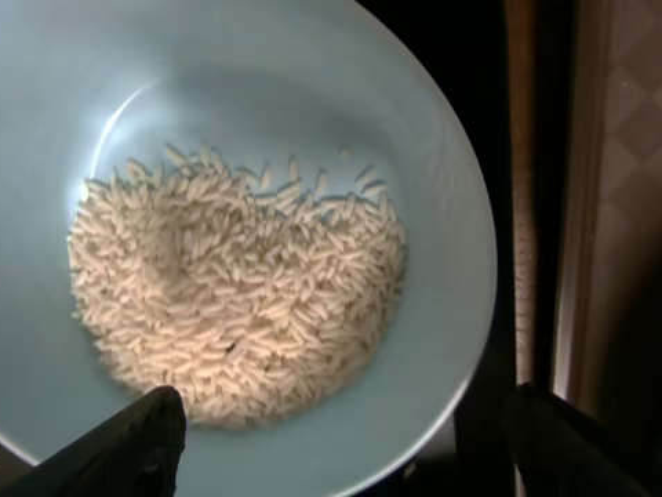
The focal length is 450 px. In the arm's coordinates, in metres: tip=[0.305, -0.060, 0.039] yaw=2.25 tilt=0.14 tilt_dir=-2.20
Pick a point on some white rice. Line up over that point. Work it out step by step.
White rice: pixel (235, 285)
Where the gripper would land: (347, 343)
Error right in the picture ≈ -0.029 m
Error up in the picture ≈ 0.016 m
Picture right, in the arm's axes = (cos(yaw), sin(yaw)) = (cos(2.25), sin(2.25)) = (-0.628, 0.778)
Picture up, in the arm's axes = (-sin(yaw), cos(yaw)) = (-0.778, -0.628)
Move = error right · picture right + error up · picture up = -0.029 · (-0.628, 0.778) + 0.016 · (-0.778, -0.628) = (0.006, -0.033) m
Target = tip + move = (0.305, -0.060) + (0.006, -0.033) = (0.311, -0.093) m
Length of the move = √(0.006² + (-0.033)²) = 0.034 m
Lined up before the move (within 0.02 m)? 0.034 ≥ 0.02, so no
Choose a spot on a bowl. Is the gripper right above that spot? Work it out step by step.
Bowl: pixel (54, 84)
Where the gripper would land: (347, 343)
Error right in the picture ≈ -0.066 m
Error up in the picture ≈ 0.065 m
Picture right, in the arm's axes = (cos(yaw), sin(yaw)) = (cos(2.25), sin(2.25)) = (-0.628, 0.778)
Picture up, in the arm's axes = (-sin(yaw), cos(yaw)) = (-0.778, -0.628)
Move = error right · picture right + error up · picture up = -0.066 · (-0.628, 0.778) + 0.065 · (-0.778, -0.628) = (-0.009, -0.092) m
Target = tip + move = (0.305, -0.060) + (-0.009, -0.092) = (0.296, -0.152) m
Length of the move = √((-0.009)² + (-0.092)²) = 0.092 m
Lined up (within 0.02 m)? 0.092 ≥ 0.02, so no
